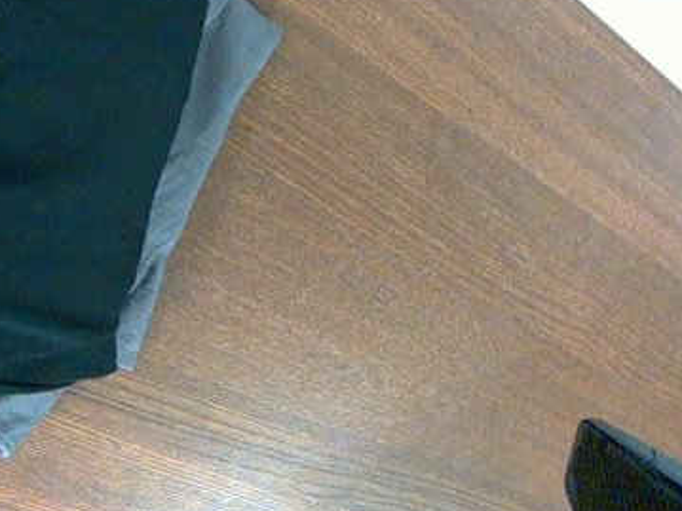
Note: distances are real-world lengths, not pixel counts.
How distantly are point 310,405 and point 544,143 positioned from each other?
270 millimetres

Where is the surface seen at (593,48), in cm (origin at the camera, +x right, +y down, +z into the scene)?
(20.2, -16.8, 51.6)

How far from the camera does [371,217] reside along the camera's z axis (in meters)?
0.419

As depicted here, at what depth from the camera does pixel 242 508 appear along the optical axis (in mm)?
380

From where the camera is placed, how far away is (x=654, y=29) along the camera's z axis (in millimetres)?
513

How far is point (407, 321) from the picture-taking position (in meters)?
0.435

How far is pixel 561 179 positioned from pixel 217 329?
30.0cm

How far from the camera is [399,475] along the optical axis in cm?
43.7

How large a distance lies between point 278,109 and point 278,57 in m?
0.032

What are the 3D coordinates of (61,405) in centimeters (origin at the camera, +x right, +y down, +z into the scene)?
(-15.4, 8.3, 32.6)

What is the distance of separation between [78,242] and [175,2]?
118 millimetres

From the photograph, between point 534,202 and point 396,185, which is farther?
point 534,202

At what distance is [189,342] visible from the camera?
360 millimetres

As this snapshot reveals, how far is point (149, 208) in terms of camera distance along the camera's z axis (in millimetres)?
272

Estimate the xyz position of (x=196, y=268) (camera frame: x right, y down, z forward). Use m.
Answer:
(-0.086, 0.008, 0.361)

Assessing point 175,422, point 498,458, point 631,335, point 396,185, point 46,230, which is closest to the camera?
point 46,230

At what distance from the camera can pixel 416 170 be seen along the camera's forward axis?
1.430ft

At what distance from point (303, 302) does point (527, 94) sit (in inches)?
9.52

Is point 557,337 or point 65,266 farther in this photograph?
point 557,337

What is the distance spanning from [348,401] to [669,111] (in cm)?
38.7

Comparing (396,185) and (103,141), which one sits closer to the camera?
(103,141)

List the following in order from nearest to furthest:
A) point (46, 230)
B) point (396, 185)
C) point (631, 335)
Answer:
point (46, 230)
point (396, 185)
point (631, 335)

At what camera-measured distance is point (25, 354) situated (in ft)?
0.763
